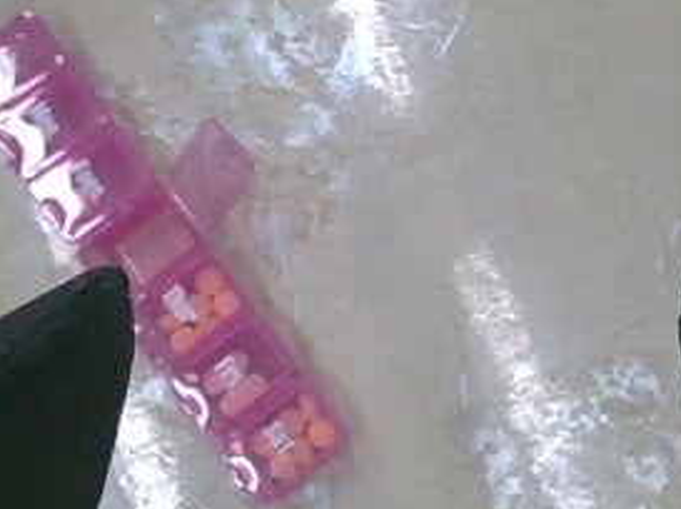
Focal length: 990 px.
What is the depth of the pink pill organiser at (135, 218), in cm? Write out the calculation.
Real size ≈ 19.7 cm
Edges: (19, 16), (337, 450)
Size in the image = √((337 - 19)² + (450 - 16)²) = 538 px
Depth = focal length × real size / size in the image = 990 × 19.7 / 538 = 36.3 cm
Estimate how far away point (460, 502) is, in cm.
34.9
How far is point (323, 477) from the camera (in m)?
0.350
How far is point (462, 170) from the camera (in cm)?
37.5
